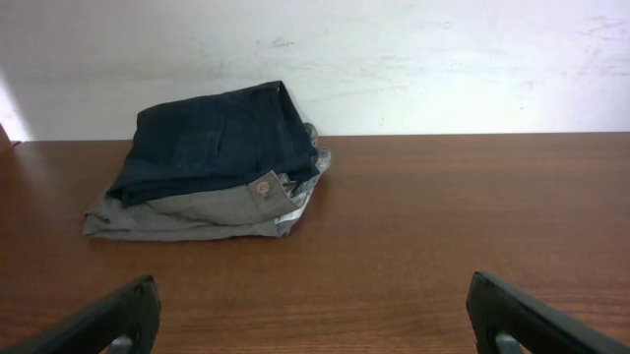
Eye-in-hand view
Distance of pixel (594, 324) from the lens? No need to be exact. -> 11 in
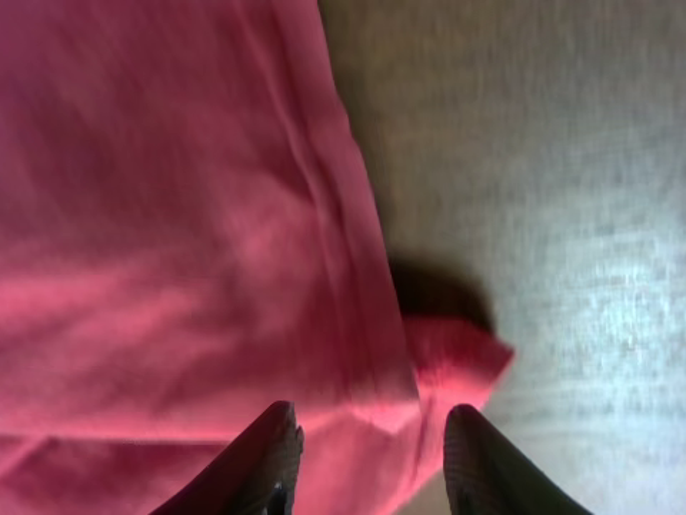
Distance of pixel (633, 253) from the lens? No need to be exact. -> 4 in
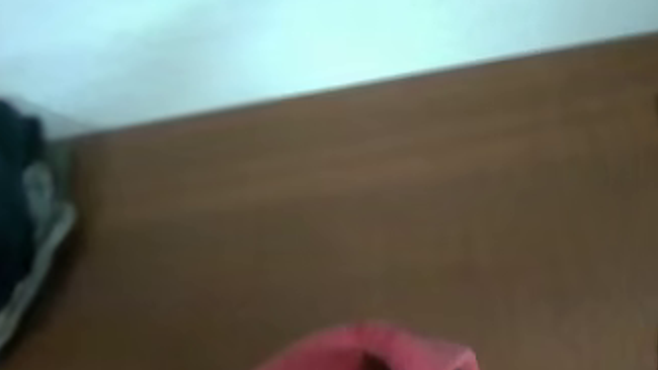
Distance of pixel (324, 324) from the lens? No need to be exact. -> 26 in
